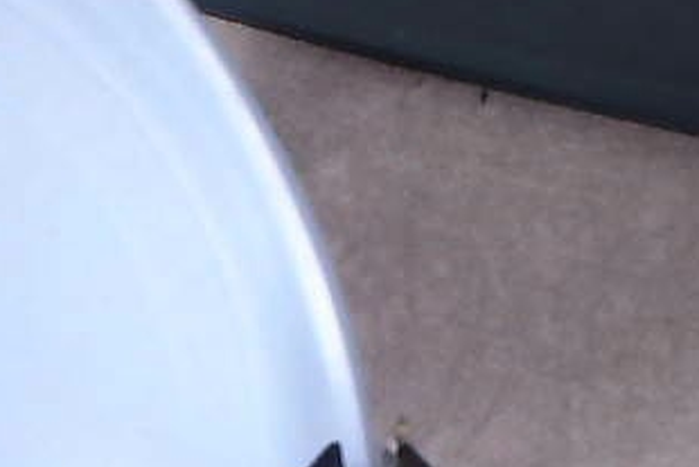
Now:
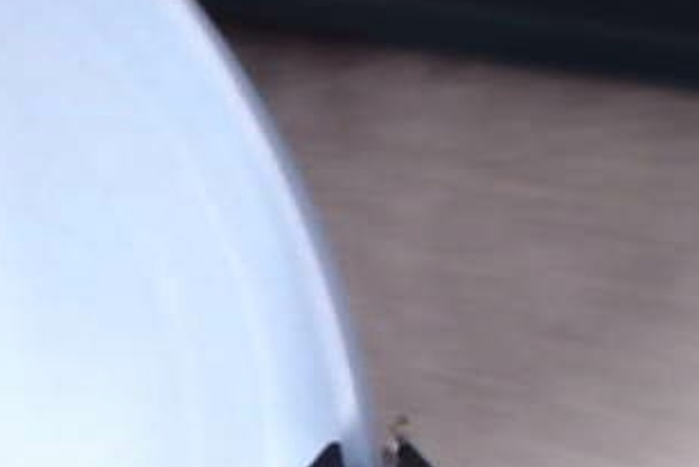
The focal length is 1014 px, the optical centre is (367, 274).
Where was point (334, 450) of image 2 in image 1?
on the gripper
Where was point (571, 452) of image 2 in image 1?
[536, 376]
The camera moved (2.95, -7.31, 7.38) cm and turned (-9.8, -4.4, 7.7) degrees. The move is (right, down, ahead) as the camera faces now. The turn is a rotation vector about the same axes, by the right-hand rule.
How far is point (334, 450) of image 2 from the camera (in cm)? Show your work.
Match in image 1: it moves with the camera, so can't triangulate
Estimated depth ≈ 12.5 cm
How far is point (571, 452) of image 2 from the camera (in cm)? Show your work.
Match in image 1: (536, 376)
Lens distortion: small
Corrected for the turn = (536, 376) rotated by (9.8, 4.4, -7.7) degrees = (618, 174)
Parallax in y = 174 - 452 = -278 px
Pixels from centre = 174 - 274 = -100 px
Depth = (focal length * move down - pixels from centre * move ahead) / parallax = (1014 * (-7.31) - (-100) * 7.38) / (-278) = (-7412.34 - (-738)) / (-278) = -6674.34 / (-278) = 24.0 cm
